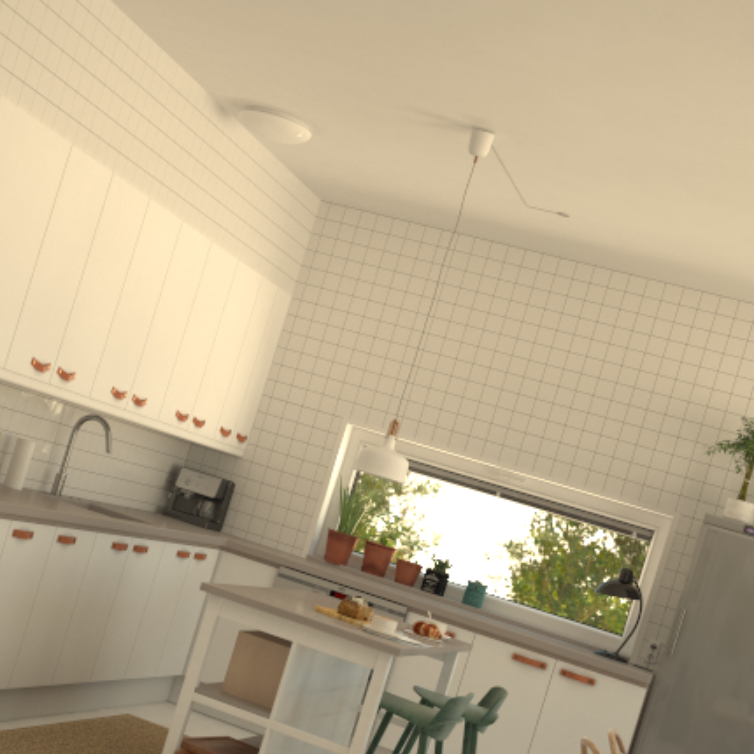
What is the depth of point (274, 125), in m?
7.101
